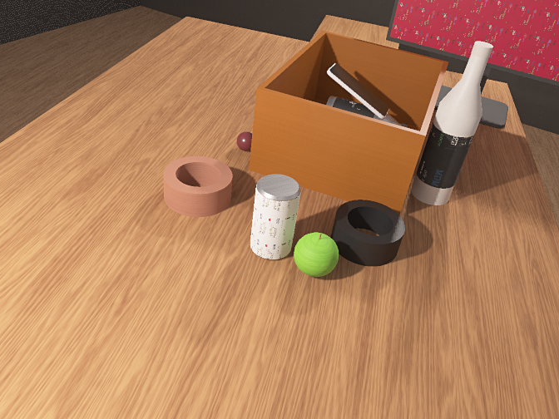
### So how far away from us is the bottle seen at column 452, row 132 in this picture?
0.86m

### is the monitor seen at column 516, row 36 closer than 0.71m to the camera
nope

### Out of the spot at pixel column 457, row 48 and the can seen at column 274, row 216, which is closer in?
the can seen at column 274, row 216

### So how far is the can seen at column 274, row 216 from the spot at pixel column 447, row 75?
1.06m

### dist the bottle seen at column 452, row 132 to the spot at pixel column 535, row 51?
0.54m

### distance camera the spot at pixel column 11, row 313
0.65m

